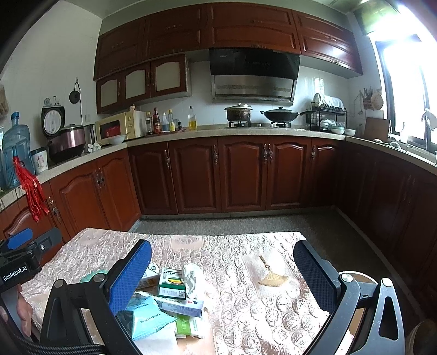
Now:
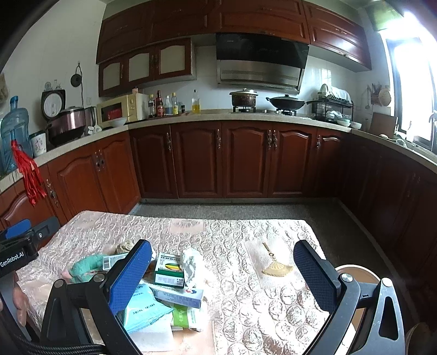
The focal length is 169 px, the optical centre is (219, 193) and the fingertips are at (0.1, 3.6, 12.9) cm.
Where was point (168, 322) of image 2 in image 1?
[172, 330]
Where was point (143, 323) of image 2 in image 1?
[149, 331]
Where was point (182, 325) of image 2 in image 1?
[185, 333]
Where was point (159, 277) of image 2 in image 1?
[162, 290]
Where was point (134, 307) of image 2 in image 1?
[141, 316]
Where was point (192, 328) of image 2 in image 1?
[194, 335]
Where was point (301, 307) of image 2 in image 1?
[296, 314]
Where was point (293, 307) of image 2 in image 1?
[289, 314]
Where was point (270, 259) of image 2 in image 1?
[266, 271]
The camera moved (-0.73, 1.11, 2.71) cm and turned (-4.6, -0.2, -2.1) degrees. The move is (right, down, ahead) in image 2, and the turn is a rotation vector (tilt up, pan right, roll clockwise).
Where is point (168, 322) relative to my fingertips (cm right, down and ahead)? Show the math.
In image 1: (172, 330)
Lens distortion: too large to triangulate
Depth ≈ 18.2 cm
Right of the camera ≈ -7.4 cm
Down from the camera ≈ 18.7 cm
From the fingertips = (right, down, depth) - fingertips = (-7.4, 18.7, 18.2) - (0.1, 3.6, 12.9) = (-7.5, 15.1, 5.3) cm
Would closing now pinch that exact spot? no
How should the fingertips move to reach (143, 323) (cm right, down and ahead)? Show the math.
In image 1: (149, 331)
Lens distortion: too large to triangulate
Depth ≈ 15.8 cm
Right of the camera ≈ -10.2 cm
Down from the camera ≈ 17.4 cm
From the fingertips = (right, down, depth) - fingertips = (-10.2, 17.4, 15.8) - (0.1, 3.6, 12.9) = (-10.3, 13.8, 2.9) cm
Would closing now pinch that exact spot? no
